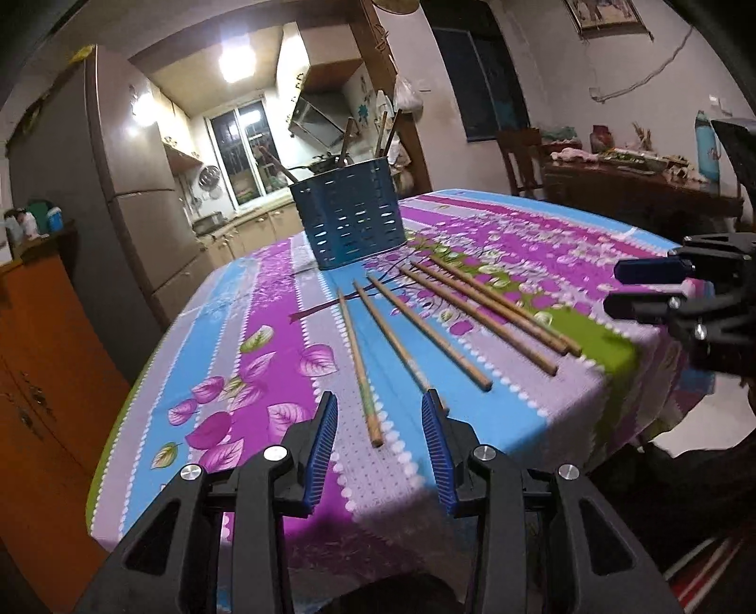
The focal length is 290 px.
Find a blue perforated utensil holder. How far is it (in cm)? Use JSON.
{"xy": [352, 215], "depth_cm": 39.9}
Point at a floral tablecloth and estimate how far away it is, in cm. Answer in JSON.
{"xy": [265, 302], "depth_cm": 39.7}
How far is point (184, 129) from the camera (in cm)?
203.4
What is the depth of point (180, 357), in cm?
32.8
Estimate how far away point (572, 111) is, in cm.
140.5
